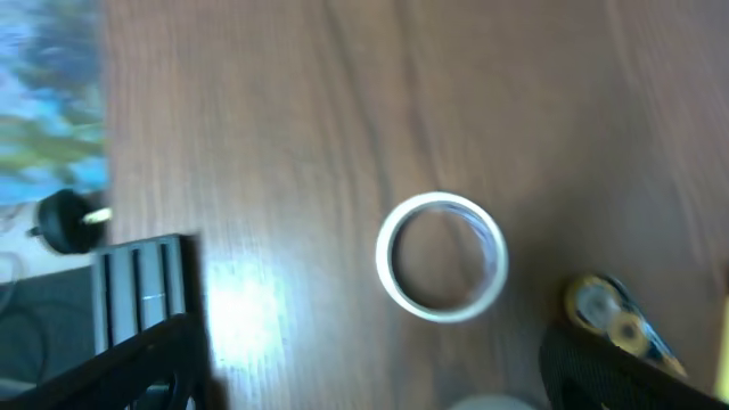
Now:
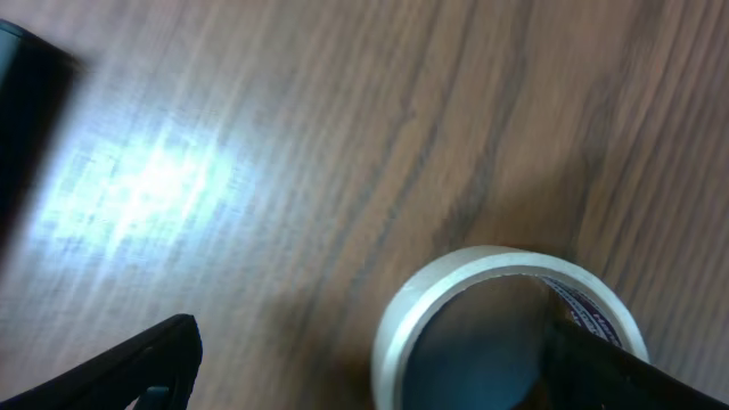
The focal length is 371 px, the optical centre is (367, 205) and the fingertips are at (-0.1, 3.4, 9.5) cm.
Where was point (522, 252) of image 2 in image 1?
[418, 195]
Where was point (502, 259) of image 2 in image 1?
[411, 203]
